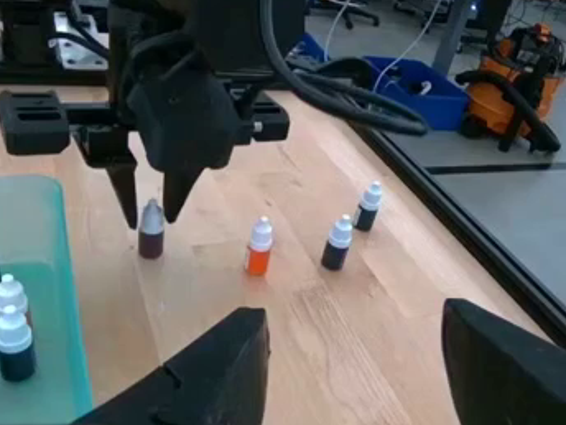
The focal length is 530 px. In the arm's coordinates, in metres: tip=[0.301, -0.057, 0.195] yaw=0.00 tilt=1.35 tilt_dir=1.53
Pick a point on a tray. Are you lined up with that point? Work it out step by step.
Tray: at (23, 211)
Going straight down, the gripper lands: below the image
Gap right in the image ≈ -0.181 m
Gap up in the image ≈ 0.224 m
Image right, in the arm's axes = (cos(yaw), sin(yaw)) = (cos(0.00), sin(0.00)) = (1.000, 0.000)
Image up, in the arm's axes = (-sin(yaw), cos(yaw)) = (0.000, 1.000)
Move = gap right * image right + gap up * image up = -0.181 * (1.000, 0.000) + 0.224 * (0.000, 1.000) = (-0.181, 0.224) m
New position = tip + move = (0.301, -0.057) + (-0.181, 0.224) = (0.120, 0.167) m
Distance to move = sqrt((-0.181)^2 + 0.224^2) = 0.288 m
Lined up (within 0.02 m)? 0.288 >= 0.02, so no
